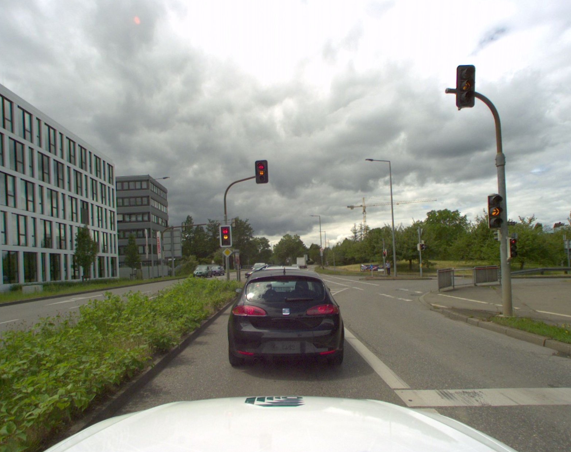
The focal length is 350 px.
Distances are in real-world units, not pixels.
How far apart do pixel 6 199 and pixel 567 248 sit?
197 ft

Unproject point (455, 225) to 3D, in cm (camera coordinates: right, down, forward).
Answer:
(2949, 19, 6331)

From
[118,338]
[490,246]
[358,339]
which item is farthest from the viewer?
[490,246]

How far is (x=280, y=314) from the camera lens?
15.7 feet

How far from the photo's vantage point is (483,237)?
48960 millimetres

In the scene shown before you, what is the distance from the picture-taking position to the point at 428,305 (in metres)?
12.1

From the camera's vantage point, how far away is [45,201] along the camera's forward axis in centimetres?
3705

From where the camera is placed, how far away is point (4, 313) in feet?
38.6

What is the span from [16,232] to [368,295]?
111 feet

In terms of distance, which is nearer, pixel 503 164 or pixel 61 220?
pixel 503 164

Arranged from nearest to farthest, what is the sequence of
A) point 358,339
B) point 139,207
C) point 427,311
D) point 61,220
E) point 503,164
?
point 358,339
point 503,164
point 427,311
point 61,220
point 139,207

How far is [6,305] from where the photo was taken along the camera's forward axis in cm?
1410

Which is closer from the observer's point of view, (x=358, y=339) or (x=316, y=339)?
(x=316, y=339)

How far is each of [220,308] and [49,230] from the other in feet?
117

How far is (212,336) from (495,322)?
6297 mm

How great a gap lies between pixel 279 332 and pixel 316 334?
0.53 meters

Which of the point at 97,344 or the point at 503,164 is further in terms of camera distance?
the point at 503,164

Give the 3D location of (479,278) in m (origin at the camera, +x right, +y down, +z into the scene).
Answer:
(10.56, 2.90, 19.63)

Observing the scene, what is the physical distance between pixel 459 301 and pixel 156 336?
37.4ft

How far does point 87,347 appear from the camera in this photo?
4.80m

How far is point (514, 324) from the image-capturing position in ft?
24.2

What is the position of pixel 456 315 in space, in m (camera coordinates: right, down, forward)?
(4.53, 2.38, 9.41)

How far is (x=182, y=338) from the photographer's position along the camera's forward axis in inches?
252
